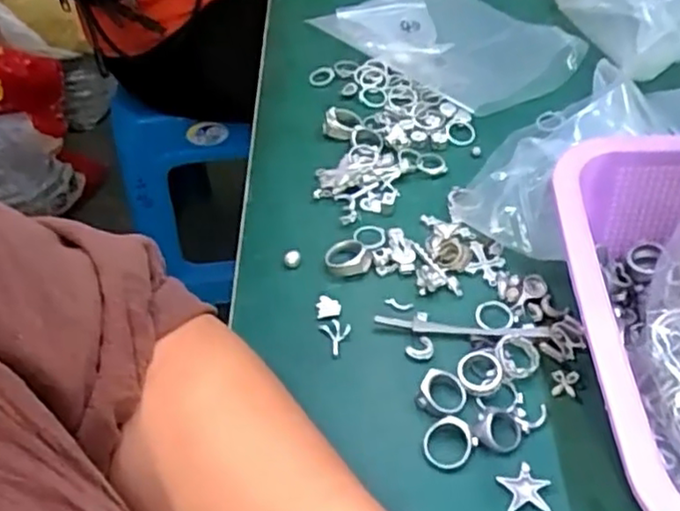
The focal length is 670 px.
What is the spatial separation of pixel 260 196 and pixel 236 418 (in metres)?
0.216

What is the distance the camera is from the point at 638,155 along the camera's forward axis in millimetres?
358

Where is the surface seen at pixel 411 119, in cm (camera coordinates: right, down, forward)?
(5.2, -9.9, 48.8)

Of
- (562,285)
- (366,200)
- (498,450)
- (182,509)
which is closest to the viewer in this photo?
(182,509)

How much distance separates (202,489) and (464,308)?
187 millimetres

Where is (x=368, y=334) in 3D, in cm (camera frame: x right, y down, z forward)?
(1.6, 4.4, 37.9)

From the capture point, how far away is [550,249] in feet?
1.298

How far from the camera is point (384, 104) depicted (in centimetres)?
52.0

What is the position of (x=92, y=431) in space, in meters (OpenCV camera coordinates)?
(-0.094, 0.067, 0.259)

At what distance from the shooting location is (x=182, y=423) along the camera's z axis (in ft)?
0.899

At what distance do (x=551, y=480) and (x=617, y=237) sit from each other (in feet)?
0.477

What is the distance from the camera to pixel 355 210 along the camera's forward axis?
0.440 meters

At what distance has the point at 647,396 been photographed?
0.970 feet

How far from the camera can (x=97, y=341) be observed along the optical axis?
0.260m

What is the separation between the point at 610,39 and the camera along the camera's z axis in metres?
0.576

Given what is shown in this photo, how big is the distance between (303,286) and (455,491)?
0.147m

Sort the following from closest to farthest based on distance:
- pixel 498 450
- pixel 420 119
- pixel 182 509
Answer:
pixel 182 509 → pixel 498 450 → pixel 420 119

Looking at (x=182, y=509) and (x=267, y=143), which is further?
(x=267, y=143)

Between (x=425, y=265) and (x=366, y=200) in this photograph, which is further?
(x=366, y=200)

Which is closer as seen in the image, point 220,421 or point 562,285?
point 220,421

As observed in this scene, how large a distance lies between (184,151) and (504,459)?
0.751 meters

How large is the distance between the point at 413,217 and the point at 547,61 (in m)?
0.184

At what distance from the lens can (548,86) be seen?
1.699 feet
